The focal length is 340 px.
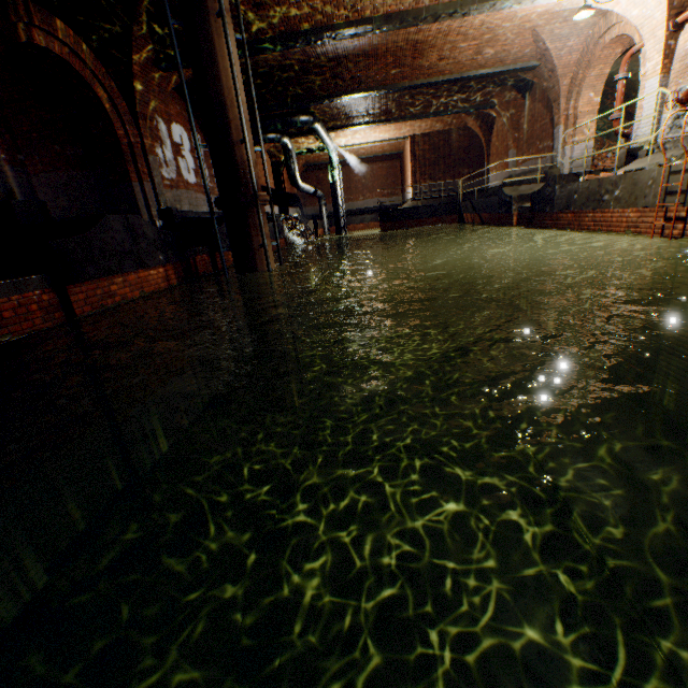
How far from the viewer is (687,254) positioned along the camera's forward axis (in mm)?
5836

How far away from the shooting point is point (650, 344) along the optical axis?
6793mm

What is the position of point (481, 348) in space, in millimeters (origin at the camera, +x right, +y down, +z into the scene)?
(4853, 171, 12180)

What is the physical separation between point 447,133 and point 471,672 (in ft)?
83.8

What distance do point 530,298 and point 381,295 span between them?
10935mm

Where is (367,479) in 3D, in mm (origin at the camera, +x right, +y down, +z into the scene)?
(470, 2766, 6996)

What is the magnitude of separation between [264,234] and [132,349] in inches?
143

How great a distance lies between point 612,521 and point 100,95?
47.2 ft

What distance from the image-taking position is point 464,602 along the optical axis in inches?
186

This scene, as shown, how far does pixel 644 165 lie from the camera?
8594 millimetres

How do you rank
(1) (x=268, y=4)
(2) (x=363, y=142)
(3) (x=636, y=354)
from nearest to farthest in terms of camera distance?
1. (3) (x=636, y=354)
2. (1) (x=268, y=4)
3. (2) (x=363, y=142)

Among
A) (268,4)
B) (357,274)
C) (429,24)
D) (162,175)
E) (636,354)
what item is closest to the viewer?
(636,354)

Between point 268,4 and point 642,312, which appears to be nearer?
point 642,312

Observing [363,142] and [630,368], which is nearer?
[630,368]

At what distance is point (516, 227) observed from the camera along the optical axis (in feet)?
42.0

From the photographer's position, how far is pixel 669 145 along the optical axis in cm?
855

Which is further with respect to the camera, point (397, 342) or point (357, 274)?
point (357, 274)

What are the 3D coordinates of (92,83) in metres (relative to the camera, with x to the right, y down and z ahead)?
(-6.36, -6.61, 8.72)

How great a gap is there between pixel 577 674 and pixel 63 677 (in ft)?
18.9

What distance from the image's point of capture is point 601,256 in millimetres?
8109

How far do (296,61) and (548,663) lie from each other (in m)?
15.3

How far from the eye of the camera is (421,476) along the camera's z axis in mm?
6891

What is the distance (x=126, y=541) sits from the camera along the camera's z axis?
533 centimetres
